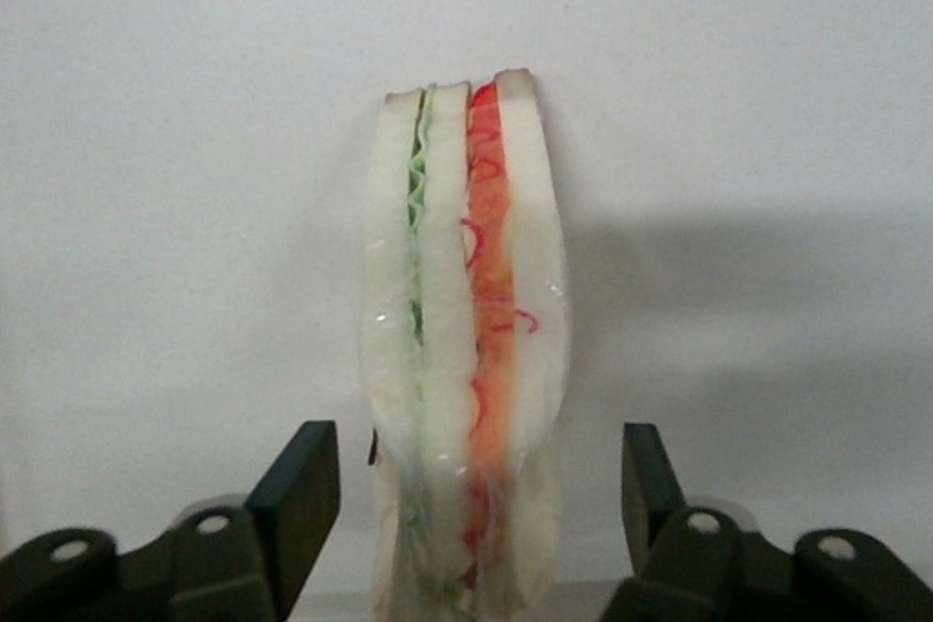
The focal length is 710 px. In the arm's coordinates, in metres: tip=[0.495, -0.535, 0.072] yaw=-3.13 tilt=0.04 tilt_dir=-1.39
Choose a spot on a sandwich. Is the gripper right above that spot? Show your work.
Sandwich: at (468, 342)
Where the gripper would land: (483, 450)
Offset right in the image ≈ -0.003 m
Offset up in the image ≈ 0.027 m
Image right, in the arm's axes = (cos(yaw), sin(yaw)) = (cos(-3.13), sin(-3.13)) = (-1.000, -0.012)
Image up, in the arm's axes = (-sin(yaw), cos(yaw)) = (0.012, -1.000)
Move = offset right × image right + offset up × image up = -0.003 × (-1.000, -0.012) + 0.027 × (0.012, -1.000) = (0.003, -0.027) m
Target = tip + move = (0.495, -0.535) + (0.003, -0.027) = (0.498, -0.562) m
Length of the move = √(0.003² + (-0.027)²) = 0.027 m
Lined up (within 0.02 m)? 0.027 ≥ 0.02, so no
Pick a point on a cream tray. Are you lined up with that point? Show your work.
Cream tray: at (822, 140)
Where the gripper would land: (483, 450)
Offset right in the image ≈ 0.104 m
Offset up in the image ≈ 0.069 m
Image right, in the arm's axes = (cos(yaw), sin(yaw)) = (cos(-3.13), sin(-3.13)) = (-1.000, -0.012)
Image up, in the arm's axes = (-sin(yaw), cos(yaw)) = (0.012, -1.000)
Move = offset right × image right + offset up × image up = 0.104 × (-1.000, -0.012) + 0.069 × (0.012, -1.000) = (-0.103, -0.070) m
Target = tip + move = (0.495, -0.535) + (-0.103, -0.070) = (0.392, -0.605) m
Length of the move = √((-0.103)² + (-0.070)²) = 0.125 m
Lined up (within 0.02 m)? 0.125 ≥ 0.02, so no
